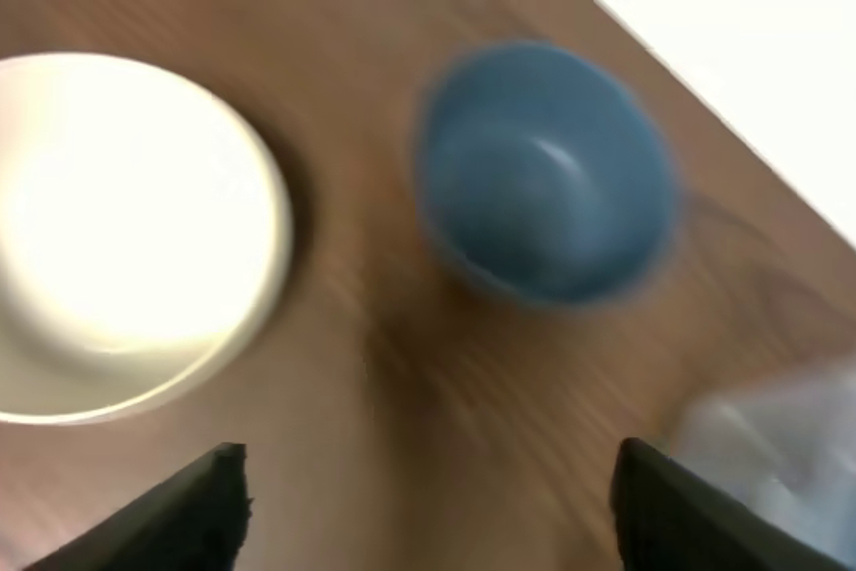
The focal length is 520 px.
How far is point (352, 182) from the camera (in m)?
0.34
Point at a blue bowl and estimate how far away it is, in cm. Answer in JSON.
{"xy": [546, 174], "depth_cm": 37.0}
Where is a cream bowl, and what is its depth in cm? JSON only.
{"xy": [81, 237], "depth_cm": 27.9}
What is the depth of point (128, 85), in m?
0.26
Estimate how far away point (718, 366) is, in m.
0.37
